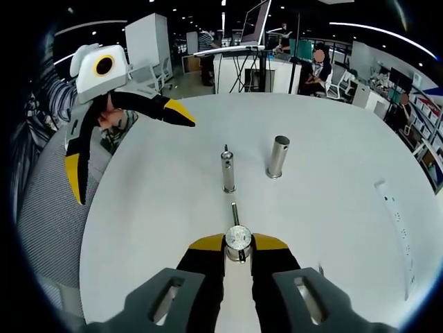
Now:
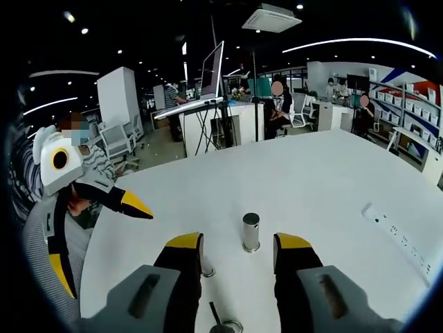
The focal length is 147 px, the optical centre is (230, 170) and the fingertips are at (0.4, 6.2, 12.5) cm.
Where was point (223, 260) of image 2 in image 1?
[244, 180]
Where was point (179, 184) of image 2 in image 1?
[213, 113]
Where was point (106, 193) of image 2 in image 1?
[149, 99]
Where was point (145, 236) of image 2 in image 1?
[173, 155]
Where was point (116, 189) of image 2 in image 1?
[160, 97]
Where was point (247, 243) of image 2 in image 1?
[271, 168]
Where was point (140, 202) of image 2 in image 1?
[184, 109]
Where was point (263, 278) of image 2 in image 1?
[279, 205]
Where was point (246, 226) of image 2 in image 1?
[277, 146]
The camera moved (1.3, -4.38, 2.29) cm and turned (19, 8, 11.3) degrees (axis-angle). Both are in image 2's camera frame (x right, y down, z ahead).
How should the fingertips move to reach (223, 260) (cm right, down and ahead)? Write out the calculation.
Match in image 1: (244, 180)
Lens distortion: too large to triangulate
Estimated depth ≈ 17.7 cm
Right of the camera ≈ -1.1 cm
Down from the camera ≈ 12.6 cm
Offset = (right, down, depth) − fingertips = (-1.1, 12.6, 17.7) − (0.4, 6.2, 12.5) = (-1.5, 6.4, 5.2) cm
Would the fingertips close on that exact spot? no
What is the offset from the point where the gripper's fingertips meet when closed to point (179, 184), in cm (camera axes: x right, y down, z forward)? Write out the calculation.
Match in image 1: (213, 113)
Lens distortion: too large to triangulate
Estimated depth ≈ 35.2 cm
Right of the camera ≈ -12.9 cm
Down from the camera ≈ 3.7 cm
Offset = (right, down, depth) − fingertips = (-12.9, 3.7, 35.2) − (0.4, 6.2, 12.5) = (-13.3, -2.5, 22.7) cm
Would the fingertips close on that exact spot? no
